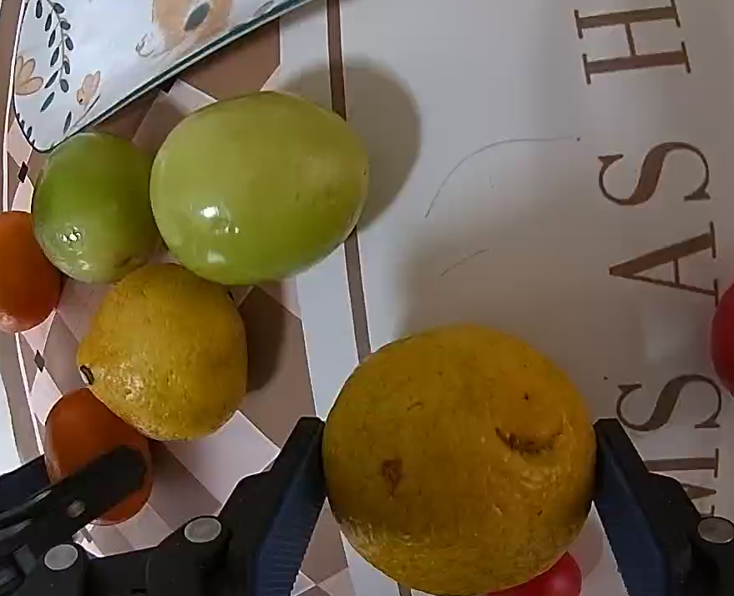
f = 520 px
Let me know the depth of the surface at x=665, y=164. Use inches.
roughly 4.2in
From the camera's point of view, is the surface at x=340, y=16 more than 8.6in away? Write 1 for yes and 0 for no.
0
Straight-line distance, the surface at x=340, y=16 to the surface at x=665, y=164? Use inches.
roughly 4.3in
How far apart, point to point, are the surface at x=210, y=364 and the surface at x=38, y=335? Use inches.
roughly 8.3in
